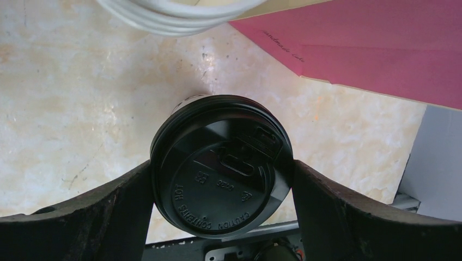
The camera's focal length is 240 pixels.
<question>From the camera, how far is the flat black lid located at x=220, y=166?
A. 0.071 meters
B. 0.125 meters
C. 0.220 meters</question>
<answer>B</answer>
